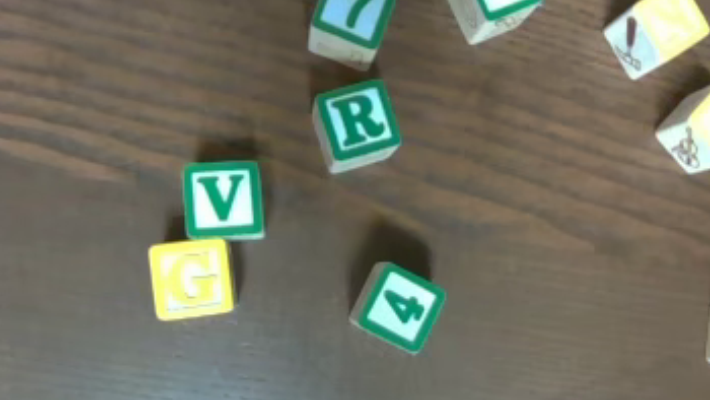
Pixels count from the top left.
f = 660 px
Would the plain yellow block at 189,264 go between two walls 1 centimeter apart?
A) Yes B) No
B

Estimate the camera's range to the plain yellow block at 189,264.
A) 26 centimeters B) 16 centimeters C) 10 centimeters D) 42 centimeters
A

